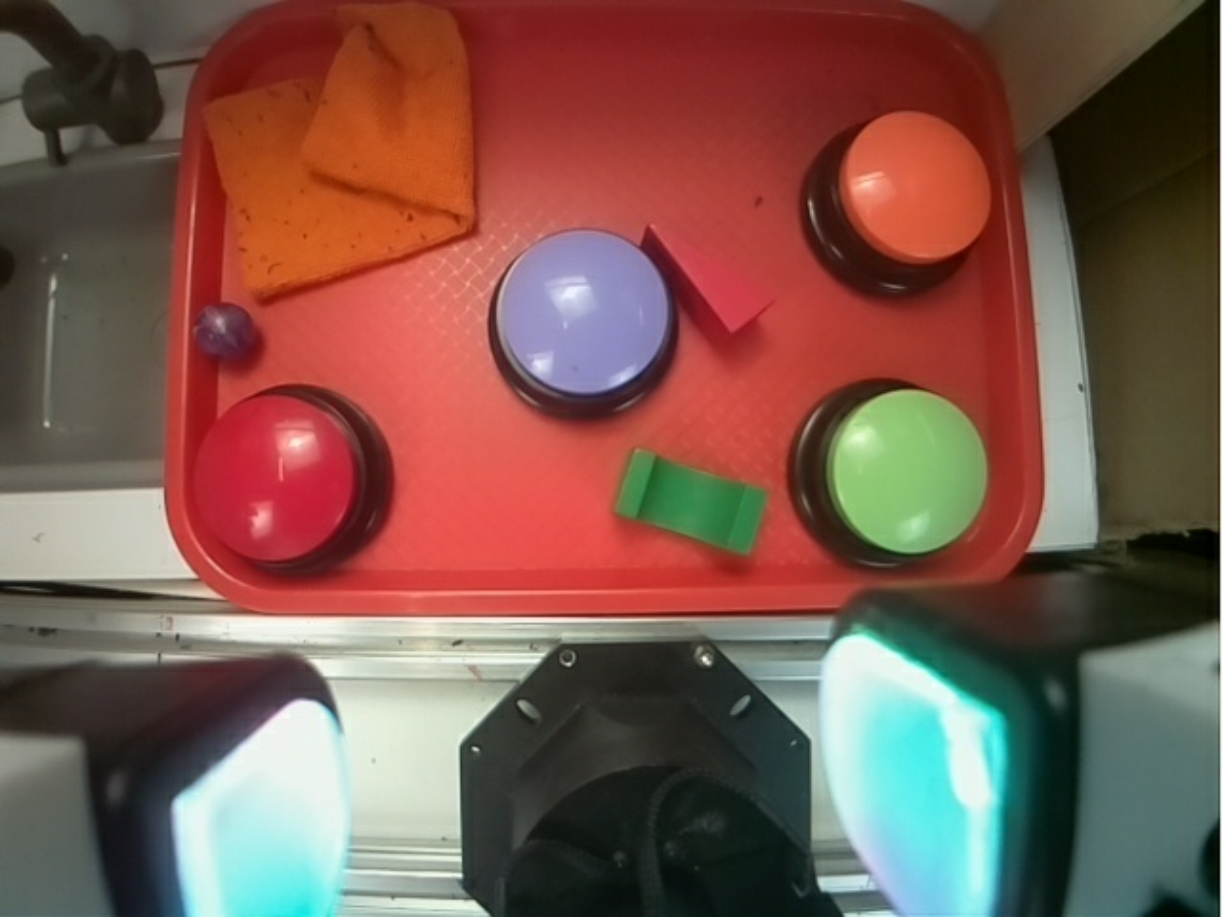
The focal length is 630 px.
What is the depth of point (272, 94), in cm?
28.9
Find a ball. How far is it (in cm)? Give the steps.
Location: (228, 333)
Opposite edges: (198, 323), (258, 342)
Size in pixels = sqrt((258 - 198)^2 + (342 - 323)^2) = 63 px
Real size: about 2.6 cm
Depth = focal length * real size / size in pixels = 630 * 2.6 / 63 = 26.0 cm
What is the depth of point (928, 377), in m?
0.295
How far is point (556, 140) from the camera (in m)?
0.301
